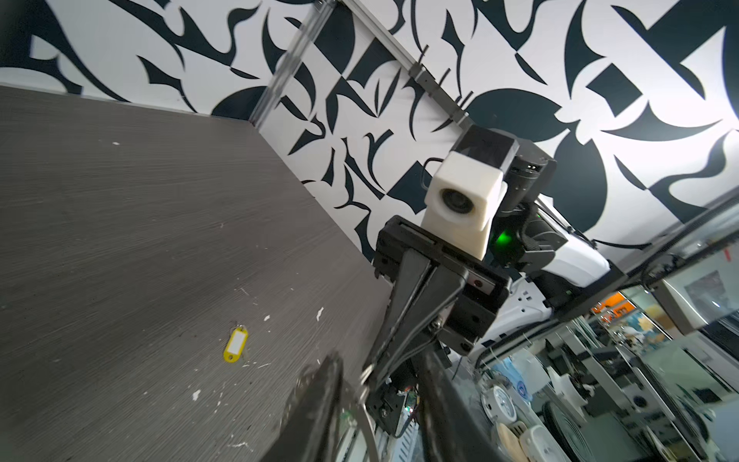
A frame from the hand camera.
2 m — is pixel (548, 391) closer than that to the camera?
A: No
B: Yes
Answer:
B: Yes
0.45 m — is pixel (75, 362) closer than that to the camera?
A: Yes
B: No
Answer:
A: Yes
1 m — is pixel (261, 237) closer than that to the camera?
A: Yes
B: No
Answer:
A: Yes
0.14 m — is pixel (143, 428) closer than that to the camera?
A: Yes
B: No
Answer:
B: No
